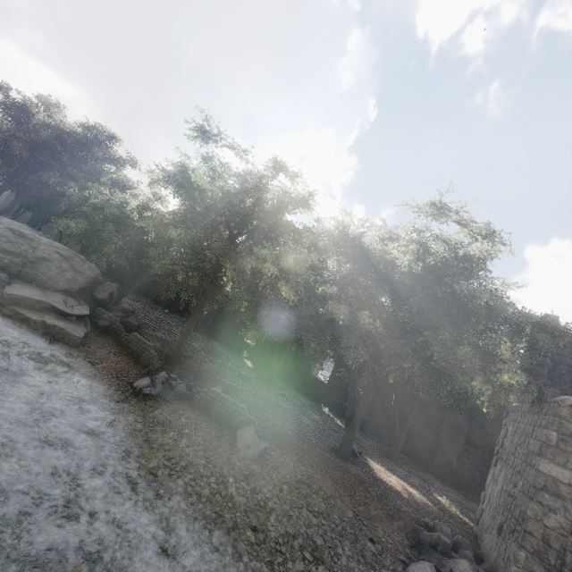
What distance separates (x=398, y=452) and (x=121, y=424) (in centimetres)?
1555

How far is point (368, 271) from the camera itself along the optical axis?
12.0 metres

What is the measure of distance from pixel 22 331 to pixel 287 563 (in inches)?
528

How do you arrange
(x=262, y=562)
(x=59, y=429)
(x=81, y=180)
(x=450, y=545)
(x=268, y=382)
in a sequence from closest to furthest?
(x=262, y=562) < (x=59, y=429) < (x=450, y=545) < (x=268, y=382) < (x=81, y=180)

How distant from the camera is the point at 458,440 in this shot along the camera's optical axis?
20.0 metres

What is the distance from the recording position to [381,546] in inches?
345

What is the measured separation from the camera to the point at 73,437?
8.18 m

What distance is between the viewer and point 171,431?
1005cm

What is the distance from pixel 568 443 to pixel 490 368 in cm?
259

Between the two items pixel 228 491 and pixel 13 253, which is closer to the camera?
pixel 228 491

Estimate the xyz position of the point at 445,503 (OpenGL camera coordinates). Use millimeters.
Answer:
(7439, -10148, -13336)

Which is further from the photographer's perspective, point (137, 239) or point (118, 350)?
point (137, 239)

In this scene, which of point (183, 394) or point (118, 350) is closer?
point (183, 394)

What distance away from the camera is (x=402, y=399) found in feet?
73.4

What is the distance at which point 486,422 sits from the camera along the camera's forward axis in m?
20.0

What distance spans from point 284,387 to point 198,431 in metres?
11.8

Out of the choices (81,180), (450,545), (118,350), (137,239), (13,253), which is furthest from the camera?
(81,180)

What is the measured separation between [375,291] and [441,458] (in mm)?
15807

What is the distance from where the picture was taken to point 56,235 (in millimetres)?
38625

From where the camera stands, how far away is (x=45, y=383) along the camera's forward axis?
10.0 metres

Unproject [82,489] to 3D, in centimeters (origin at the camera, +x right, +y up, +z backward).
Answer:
(-488, -488, -687)

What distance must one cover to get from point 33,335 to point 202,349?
9.92 m

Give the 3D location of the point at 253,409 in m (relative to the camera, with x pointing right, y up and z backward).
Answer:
(-1.54, -5.85, -13.52)
